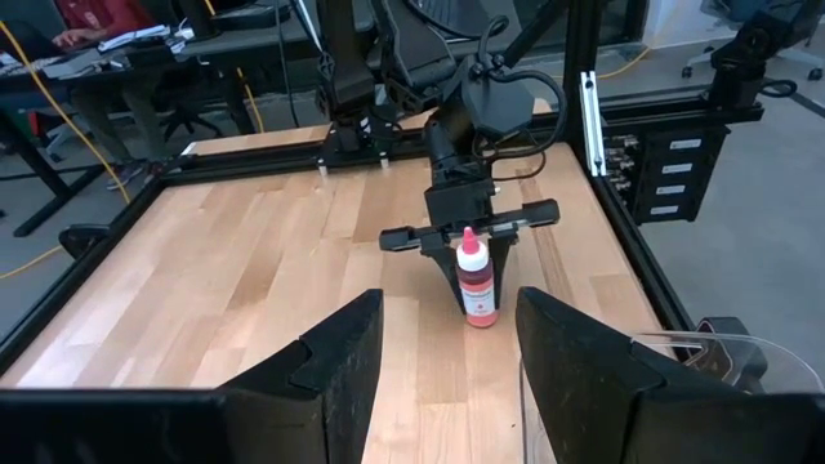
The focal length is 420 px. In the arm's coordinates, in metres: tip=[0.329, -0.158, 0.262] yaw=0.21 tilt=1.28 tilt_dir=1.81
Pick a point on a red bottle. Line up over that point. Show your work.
Red bottle: pixel (473, 270)
Where the gripper would land: below the image
Gap right in the image ≈ 0.022 m
Gap up in the image ≈ 0.205 m
Image right, in the arm's axes = (cos(yaw), sin(yaw)) = (cos(0.21), sin(0.21)) = (0.978, 0.208)
Image up, in the arm's axes = (-sin(yaw), cos(yaw)) = (-0.208, 0.978)
Move = gap right · image right + gap up · image up = 0.022 · (0.978, 0.208) + 0.205 · (-0.208, 0.978) = (-0.021, 0.205) m
Goal = tip + move = (0.329, -0.158) + (-0.021, 0.205) = (0.308, 0.047) m
Distance to move = √((-0.021)² + 0.205²) = 0.206 m
Already lined up (within 0.02 m)? 0.206 ≥ 0.02, so no
